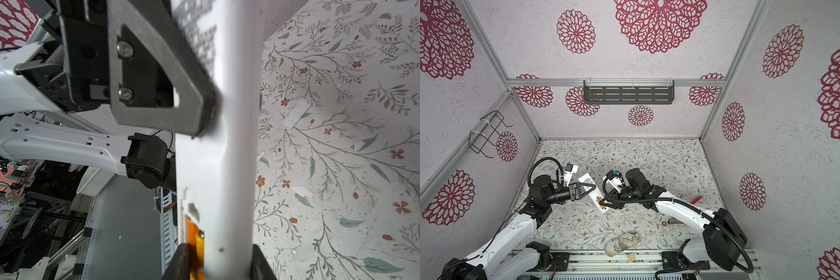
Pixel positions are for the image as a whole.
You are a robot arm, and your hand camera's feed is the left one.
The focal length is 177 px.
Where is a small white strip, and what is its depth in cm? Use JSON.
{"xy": [294, 117], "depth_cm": 33.4}
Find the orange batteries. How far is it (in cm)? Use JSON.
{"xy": [198, 246], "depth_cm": 8.1}
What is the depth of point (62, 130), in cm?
31.3
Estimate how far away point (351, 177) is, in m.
0.240
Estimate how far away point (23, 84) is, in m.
0.187
